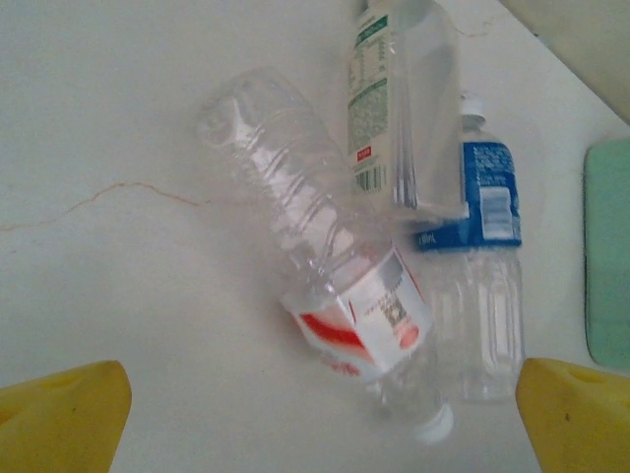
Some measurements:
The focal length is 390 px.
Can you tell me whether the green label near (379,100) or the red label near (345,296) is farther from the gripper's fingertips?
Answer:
the green label
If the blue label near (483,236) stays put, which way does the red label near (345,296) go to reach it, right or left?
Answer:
right
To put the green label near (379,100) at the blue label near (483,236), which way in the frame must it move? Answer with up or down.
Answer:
down
